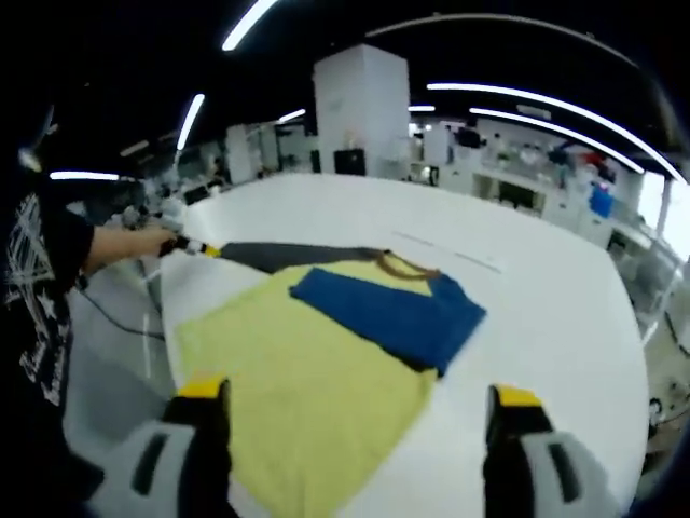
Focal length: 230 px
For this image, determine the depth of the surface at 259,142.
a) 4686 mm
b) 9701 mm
a
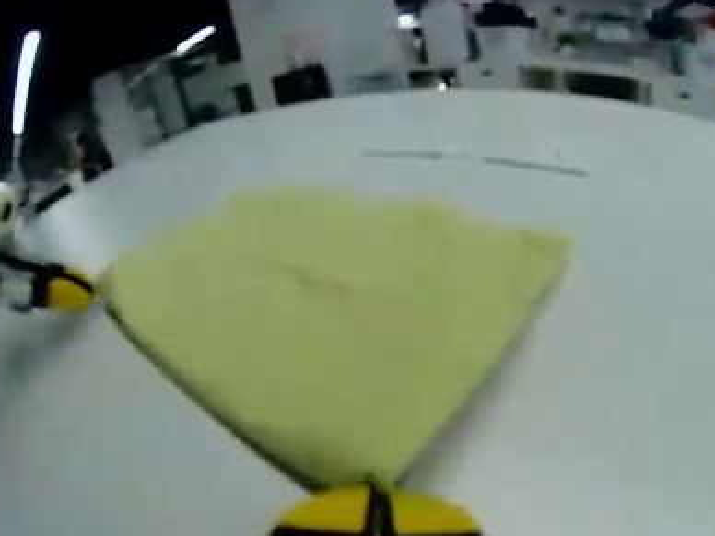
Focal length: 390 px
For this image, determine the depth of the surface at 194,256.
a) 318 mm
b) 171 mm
a
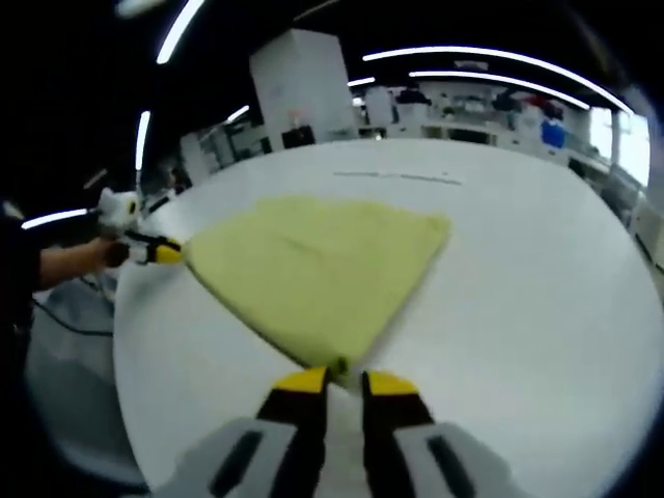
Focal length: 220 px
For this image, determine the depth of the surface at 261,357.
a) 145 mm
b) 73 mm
a
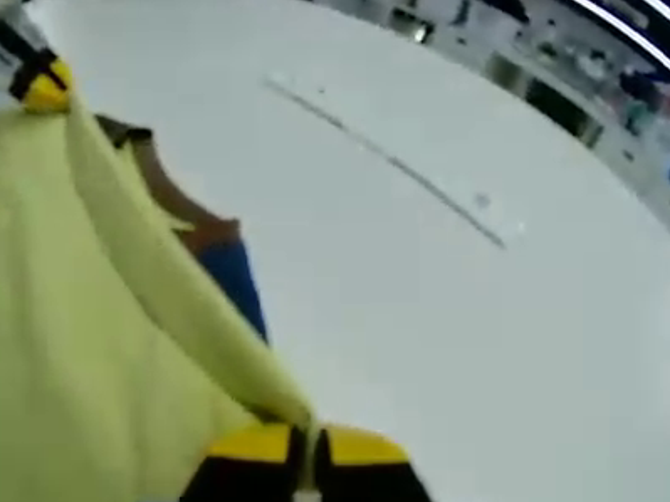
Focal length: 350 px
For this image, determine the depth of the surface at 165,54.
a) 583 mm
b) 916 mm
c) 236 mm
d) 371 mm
d
